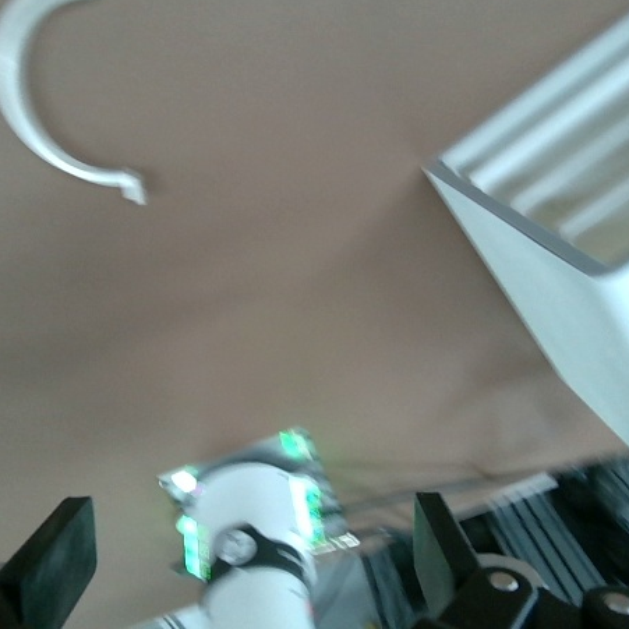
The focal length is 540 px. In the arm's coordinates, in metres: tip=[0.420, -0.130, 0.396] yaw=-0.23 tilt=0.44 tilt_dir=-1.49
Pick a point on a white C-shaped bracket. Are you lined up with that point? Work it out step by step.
White C-shaped bracket: at (34, 2)
Going straight down, the gripper lands at: (217, 162)
Gap right in the picture ≈ -0.133 m
Gap up in the picture ≈ 0.137 m
Picture right, in the arm's axes = (cos(yaw), sin(yaw)) = (cos(-0.23), sin(-0.23)) = (0.974, -0.228)
Picture up, in the arm's axes = (-sin(yaw), cos(yaw)) = (0.228, 0.974)
Move = gap right · picture right + gap up · picture up = -0.133 · (0.974, -0.228) + 0.137 · (0.228, 0.974) = (-0.098, 0.164) m
Goal = tip + move = (0.420, -0.130) + (-0.098, 0.164) = (0.322, 0.034) m
Distance to move = √((-0.098)² + 0.164²) = 0.191 m
Lined up (within 0.02 m)? 0.191 ≥ 0.02, so no
